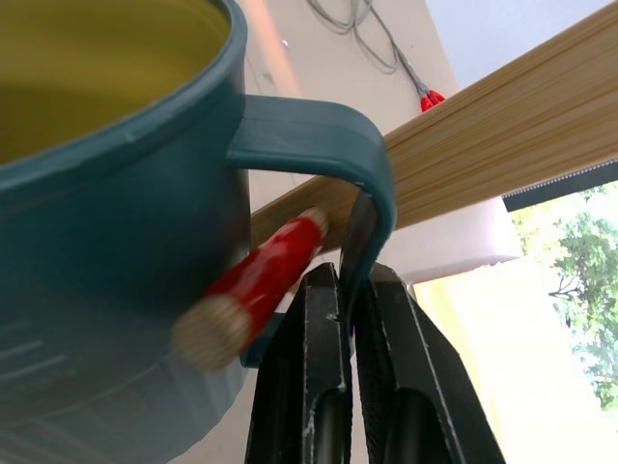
Question: I'm trying to tell which is farther from the camera, the red-tipped peg at x=254, y=292 or the spot at x=423, y=201. Tell me briefly.
Answer: The spot at x=423, y=201.

Question: Give me the depth of the spot at x=340, y=131. Give it in cm. Tell me briefly.
Answer: Looks like 6.7 cm.

Question: So how far is the spot at x=228, y=43 from the red-tipped peg at x=254, y=292 in cm? Tell me briefly.
Answer: Roughly 4.2 cm in a straight line.

Question: Camera distance of the spot at x=328, y=300 in cm? Tell me briefly.
Answer: Roughly 7.2 cm.

Question: The spot at x=362, y=253 is how far from the camera in cm? Answer in a sentence.
Answer: It's roughly 7.2 cm from the lens.

Question: Please verify whether the lens is less than 20 cm from the spot at x=541, y=92.
Answer: yes

